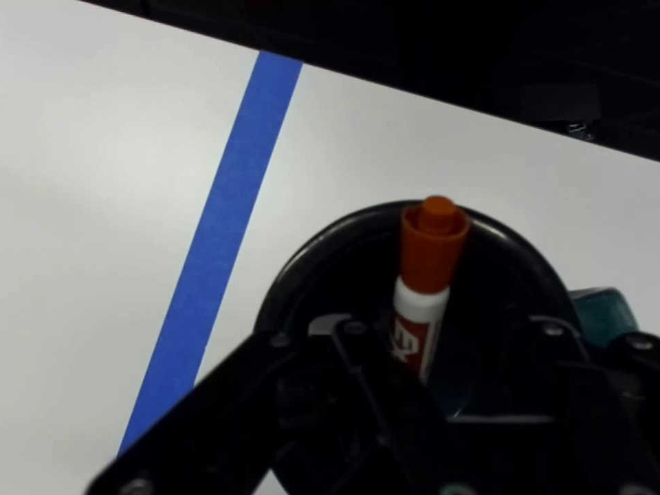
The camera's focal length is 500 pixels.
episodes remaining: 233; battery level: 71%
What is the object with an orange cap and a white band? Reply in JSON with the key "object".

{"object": "marker"}

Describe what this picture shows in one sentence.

A robot gripper is positioned over a dark round container holding an orange-capped marker, on a white surface with a strip of blue tape.

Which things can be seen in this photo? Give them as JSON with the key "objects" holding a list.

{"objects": ["marker", "dark round container", "blue tape strip", "white surface", "black gripper", "teal object"]}

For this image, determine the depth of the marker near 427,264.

It's about 14.5 centimetres away.

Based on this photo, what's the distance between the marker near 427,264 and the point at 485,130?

Just about 13.6 centimetres.

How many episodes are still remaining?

233 episodes

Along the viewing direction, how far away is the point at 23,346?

Roughly 24.8 centimetres from the viewpoint.

